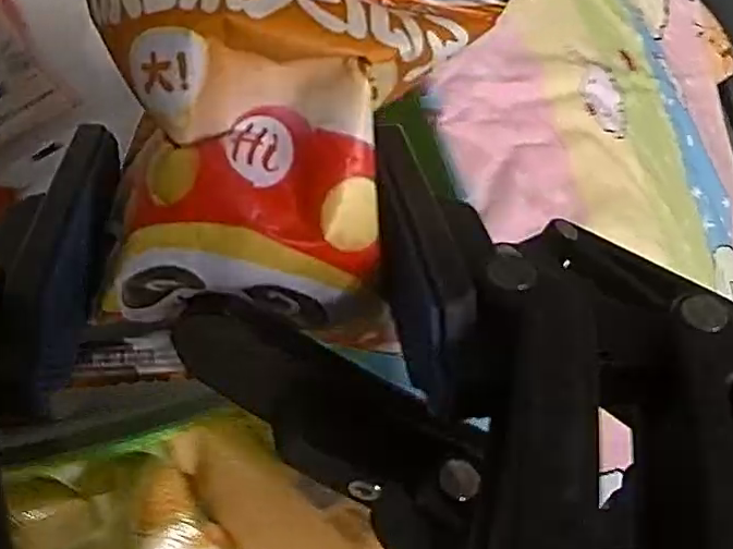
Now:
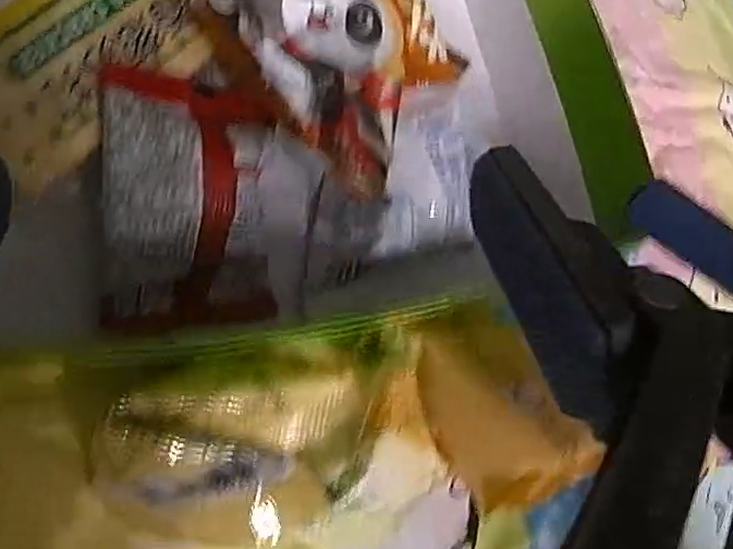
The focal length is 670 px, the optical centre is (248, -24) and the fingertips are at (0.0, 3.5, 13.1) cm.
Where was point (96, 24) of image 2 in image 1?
out of view
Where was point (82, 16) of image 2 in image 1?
out of view
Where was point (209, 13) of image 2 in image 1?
out of view
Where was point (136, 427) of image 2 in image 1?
out of view
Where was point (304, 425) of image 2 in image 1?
[57, 541]
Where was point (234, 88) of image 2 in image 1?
out of view
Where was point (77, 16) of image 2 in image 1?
out of view
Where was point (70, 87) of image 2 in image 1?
out of view
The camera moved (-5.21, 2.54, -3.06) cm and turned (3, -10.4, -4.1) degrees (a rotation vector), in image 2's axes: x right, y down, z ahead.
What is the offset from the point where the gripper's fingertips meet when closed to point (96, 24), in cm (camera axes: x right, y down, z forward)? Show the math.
In image 1: out of view, so can't triangulate
Depth by eye ≈ 20.3 cm
Right of the camera = (x − centre x) × depth ÷ focal length = (96 − 248) × 20.3 ÷ 670 = -4.6 cm
Down from the camera = (y − centre y) × depth ÷ focal length = (24 − (-24)) × 20.3 ÷ 670 = 1.5 cm
Offset = (right, down, depth) − fingertips = (-4.6, 1.5, 20.3) − (0.0, 3.5, 13.1) = (-4.6, -2.0, 7.2) cm
If I closed now, would that point be between the fingertips? no
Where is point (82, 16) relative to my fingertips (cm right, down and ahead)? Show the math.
In image 1: out of view, so can't triangulate
Depth by eye ≈ 20.3 cm
Right of the camera ≈ -5.2 cm
Down from the camera ≈ 1.2 cm
Offset = (right, down, depth) − fingertips = (-5.2, 1.2, 20.3) − (0.0, 3.5, 13.1) = (-5.2, -2.3, 7.2) cm
If I closed now, would that point be between the fingertips? no
